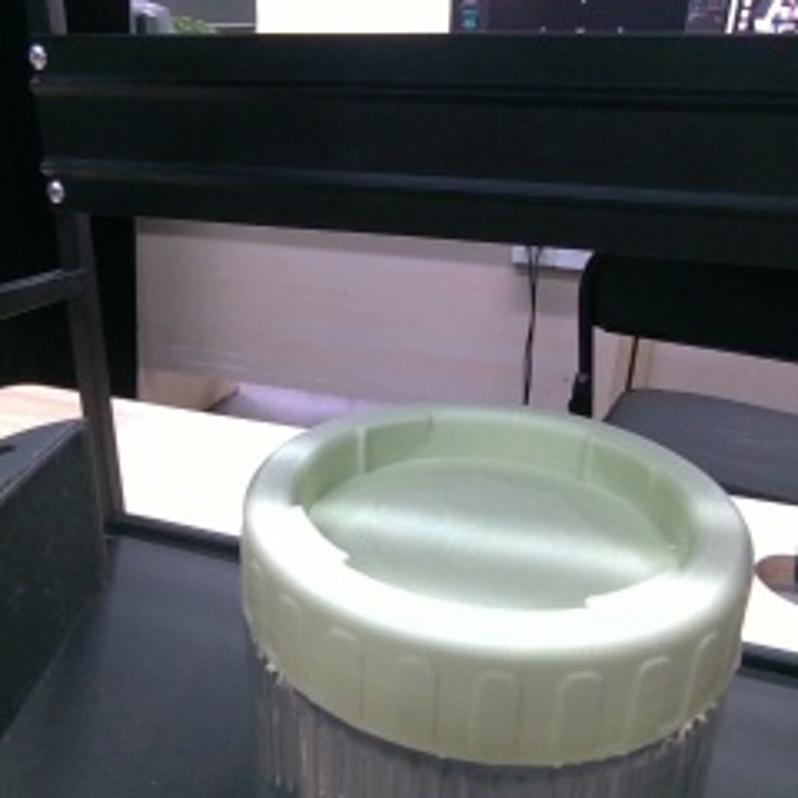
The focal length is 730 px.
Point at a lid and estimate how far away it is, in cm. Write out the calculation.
Pixel: (493, 563)
Edges: (247, 585), (749, 585)
Apparent size = 749 - 247 = 502 px
Real size ≈ 6.8 cm
Depth = focal length × real size / apparent size = 730 × 6.8 / 502 = 9.9 cm
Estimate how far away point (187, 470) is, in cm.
44.0
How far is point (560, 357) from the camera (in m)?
1.423
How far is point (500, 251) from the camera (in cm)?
140.0
